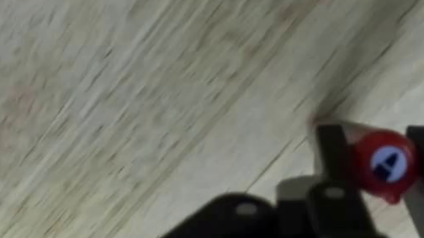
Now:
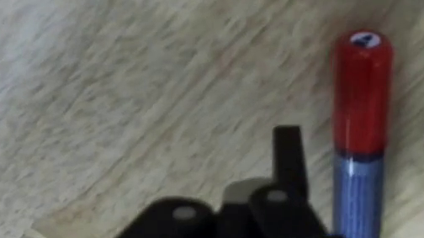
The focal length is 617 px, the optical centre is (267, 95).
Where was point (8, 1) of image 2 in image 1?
out of view
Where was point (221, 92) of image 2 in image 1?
out of view
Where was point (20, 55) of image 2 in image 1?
out of view
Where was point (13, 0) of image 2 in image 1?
out of view
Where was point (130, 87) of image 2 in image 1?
out of view
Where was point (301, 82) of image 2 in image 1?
out of view
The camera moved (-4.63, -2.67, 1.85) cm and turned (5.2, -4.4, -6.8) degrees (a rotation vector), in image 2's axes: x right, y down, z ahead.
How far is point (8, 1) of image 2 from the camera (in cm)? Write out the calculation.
In image 1: out of view, so can't triangulate
Depth by eye ~ 17.5 cm
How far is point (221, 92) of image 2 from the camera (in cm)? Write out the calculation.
In image 1: out of view, so can't triangulate
Depth by eye ~ 20.1 cm
